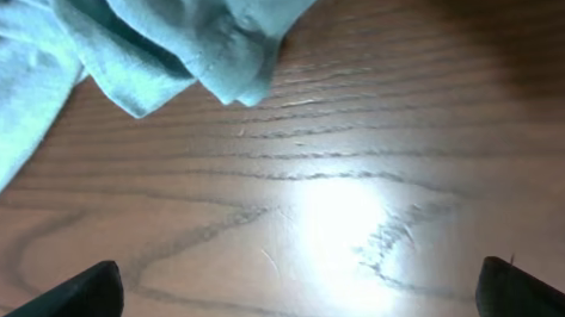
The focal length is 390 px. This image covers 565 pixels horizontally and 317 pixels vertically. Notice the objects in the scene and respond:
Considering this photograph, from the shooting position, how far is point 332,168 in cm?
16.6

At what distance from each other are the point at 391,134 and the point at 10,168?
0.200m

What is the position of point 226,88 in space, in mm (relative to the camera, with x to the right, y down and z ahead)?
(-21, -26, 143)

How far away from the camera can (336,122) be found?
159 millimetres

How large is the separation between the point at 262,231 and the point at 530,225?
0.377ft

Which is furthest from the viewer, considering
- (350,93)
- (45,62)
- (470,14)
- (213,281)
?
(213,281)

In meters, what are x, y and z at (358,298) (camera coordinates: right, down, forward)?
(0.037, 0.067, 0.185)

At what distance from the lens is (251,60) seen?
143 mm

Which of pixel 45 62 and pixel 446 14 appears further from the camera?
pixel 45 62

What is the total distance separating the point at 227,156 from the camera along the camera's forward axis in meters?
0.180

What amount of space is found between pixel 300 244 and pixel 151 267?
9.1 centimetres

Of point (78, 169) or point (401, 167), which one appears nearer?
point (401, 167)

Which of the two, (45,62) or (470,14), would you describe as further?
(45,62)

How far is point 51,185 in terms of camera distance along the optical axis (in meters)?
0.221

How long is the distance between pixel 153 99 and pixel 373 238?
11.0 centimetres

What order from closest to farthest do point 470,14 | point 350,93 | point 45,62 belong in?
point 470,14 → point 350,93 → point 45,62

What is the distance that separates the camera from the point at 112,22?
14.1cm

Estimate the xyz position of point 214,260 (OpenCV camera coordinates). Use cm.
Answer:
(-3.5, 5.3, 20.4)

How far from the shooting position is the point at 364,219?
17.0cm

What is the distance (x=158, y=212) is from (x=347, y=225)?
0.098 meters

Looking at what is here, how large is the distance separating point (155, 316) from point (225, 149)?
12.1 cm

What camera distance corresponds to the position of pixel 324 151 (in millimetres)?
165

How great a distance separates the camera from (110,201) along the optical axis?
21.2 cm
